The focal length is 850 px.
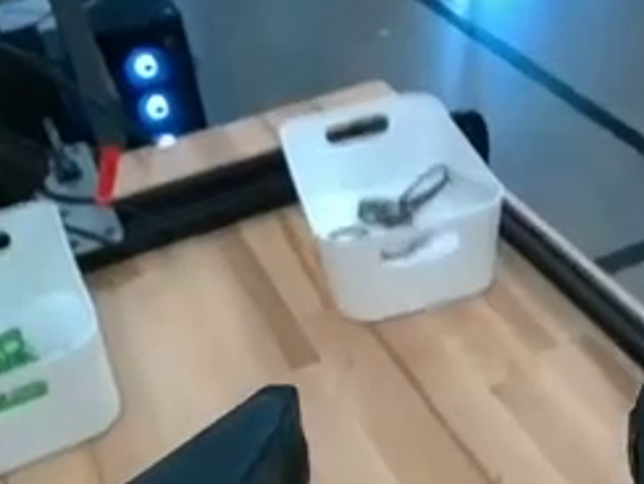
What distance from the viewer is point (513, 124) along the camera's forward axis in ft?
8.36

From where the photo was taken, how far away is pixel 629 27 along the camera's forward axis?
9.890 ft

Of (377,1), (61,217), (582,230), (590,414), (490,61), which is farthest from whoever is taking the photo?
(377,1)

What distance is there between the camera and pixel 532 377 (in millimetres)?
566

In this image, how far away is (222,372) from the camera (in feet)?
2.03

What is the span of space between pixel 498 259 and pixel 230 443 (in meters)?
0.61

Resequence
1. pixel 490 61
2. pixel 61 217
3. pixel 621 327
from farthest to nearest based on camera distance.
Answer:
pixel 490 61 → pixel 61 217 → pixel 621 327

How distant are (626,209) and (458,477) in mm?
1760

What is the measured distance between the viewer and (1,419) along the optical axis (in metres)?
0.54

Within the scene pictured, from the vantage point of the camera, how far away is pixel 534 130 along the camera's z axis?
250.2 cm

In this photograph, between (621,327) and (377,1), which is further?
(377,1)

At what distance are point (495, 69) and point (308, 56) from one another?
68.8cm

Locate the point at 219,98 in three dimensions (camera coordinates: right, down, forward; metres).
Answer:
(-0.334, -0.474, 2.925)

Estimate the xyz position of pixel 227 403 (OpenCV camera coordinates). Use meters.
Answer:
(-0.064, 0.111, 0.590)

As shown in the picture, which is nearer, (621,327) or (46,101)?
(621,327)

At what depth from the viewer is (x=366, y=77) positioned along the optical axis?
294.2 centimetres

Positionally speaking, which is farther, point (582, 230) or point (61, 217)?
point (582, 230)

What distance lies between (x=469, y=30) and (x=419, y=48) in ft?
0.75

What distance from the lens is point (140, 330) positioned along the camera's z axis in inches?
26.45

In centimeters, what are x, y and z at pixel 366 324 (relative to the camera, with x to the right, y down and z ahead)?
(3.4, 6.2, 63.5)

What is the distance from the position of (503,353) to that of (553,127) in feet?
6.68

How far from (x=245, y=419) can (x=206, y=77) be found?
10.095 feet

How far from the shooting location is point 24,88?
2.331 feet
